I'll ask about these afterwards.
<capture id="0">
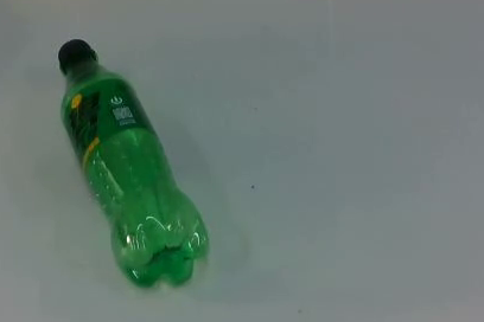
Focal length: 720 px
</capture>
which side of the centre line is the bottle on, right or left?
left
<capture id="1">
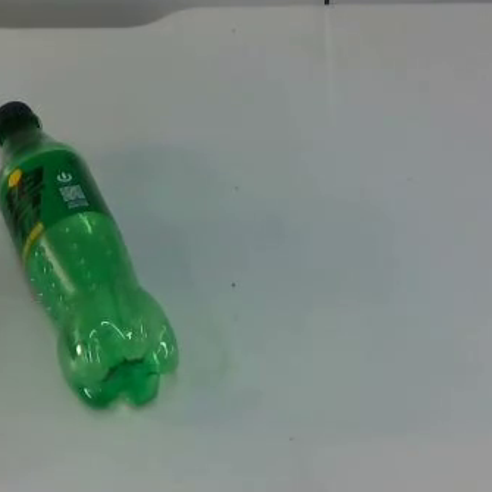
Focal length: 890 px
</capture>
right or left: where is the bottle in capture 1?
left
